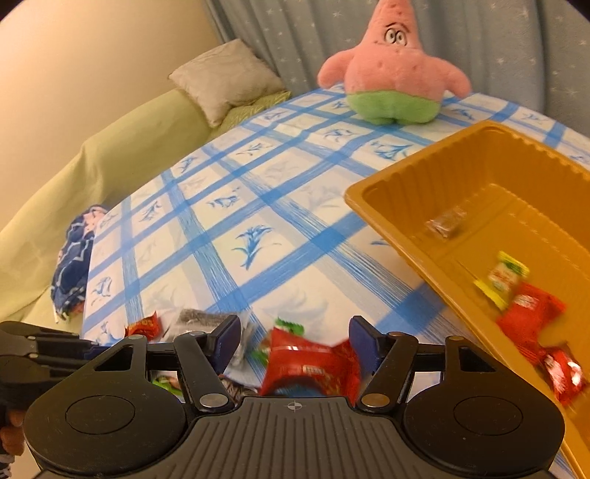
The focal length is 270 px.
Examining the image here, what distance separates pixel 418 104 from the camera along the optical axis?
1.129ft

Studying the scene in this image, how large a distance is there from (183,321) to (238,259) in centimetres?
9.3

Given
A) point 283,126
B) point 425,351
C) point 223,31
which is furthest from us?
point 223,31

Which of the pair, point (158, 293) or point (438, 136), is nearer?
point (158, 293)

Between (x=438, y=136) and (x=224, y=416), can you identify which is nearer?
(x=224, y=416)

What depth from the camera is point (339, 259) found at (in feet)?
0.828

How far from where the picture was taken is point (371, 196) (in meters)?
0.212

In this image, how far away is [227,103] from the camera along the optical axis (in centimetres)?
108.4

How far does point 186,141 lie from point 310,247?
1217mm

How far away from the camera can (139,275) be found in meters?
0.331

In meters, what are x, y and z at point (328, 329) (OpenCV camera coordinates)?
(0.027, 0.058, 0.208)

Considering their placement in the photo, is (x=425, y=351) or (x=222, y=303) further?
(x=222, y=303)

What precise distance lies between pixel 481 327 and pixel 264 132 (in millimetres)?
531

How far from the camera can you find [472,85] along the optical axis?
1.651 ft

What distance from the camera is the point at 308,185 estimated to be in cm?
35.1

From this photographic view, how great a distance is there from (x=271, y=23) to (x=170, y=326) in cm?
128.1

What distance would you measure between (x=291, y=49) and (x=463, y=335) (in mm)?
1270

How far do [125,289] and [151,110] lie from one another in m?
1.191

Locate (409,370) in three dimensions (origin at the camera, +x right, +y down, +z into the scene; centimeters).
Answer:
(3.3, 3.3, 7.0)

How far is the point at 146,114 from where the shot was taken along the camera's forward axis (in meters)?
1.096

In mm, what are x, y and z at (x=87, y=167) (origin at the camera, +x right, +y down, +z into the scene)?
(-1003, -426, 1021)

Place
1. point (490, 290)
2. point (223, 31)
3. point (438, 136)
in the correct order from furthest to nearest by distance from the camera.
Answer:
1. point (223, 31)
2. point (438, 136)
3. point (490, 290)

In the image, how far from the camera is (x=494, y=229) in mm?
211
